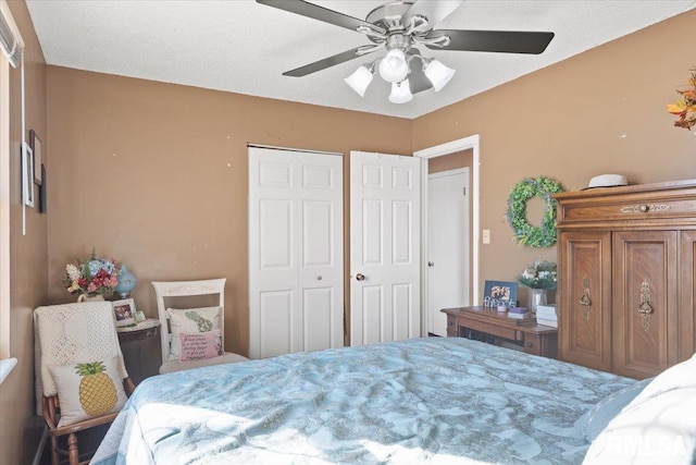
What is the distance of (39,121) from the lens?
110 inches

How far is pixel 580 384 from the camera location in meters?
1.62

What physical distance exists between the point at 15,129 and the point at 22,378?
4.03 ft

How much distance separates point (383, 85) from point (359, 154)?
0.75 metres

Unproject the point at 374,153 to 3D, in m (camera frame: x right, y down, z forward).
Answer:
(0.26, -0.76, 4.25)

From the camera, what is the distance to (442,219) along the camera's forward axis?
17.2 ft

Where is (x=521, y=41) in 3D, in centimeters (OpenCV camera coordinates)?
(75, -82, 192)

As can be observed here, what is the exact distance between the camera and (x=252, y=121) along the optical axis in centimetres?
378

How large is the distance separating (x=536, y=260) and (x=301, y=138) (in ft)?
7.25

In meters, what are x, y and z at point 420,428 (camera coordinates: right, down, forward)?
(0.20, 0.55, 1.25)

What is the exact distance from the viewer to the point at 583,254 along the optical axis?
241 centimetres

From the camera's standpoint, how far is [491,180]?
3.58 meters

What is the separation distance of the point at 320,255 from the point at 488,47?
2.41m

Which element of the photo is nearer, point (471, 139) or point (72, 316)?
point (72, 316)

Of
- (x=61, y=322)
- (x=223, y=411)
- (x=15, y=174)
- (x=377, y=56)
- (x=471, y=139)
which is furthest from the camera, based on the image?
(x=471, y=139)

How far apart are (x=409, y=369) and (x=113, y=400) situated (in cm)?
173

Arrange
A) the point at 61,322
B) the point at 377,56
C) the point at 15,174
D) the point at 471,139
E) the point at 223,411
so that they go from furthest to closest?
the point at 471,139 → the point at 377,56 → the point at 61,322 → the point at 15,174 → the point at 223,411

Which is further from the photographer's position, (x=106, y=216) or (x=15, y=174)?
(x=106, y=216)

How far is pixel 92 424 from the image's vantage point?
2.34 metres

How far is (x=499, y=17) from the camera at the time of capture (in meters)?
2.41

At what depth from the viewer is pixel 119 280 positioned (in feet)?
10.1

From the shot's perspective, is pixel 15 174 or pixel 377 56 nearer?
pixel 15 174

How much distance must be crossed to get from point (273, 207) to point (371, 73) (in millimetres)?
1794
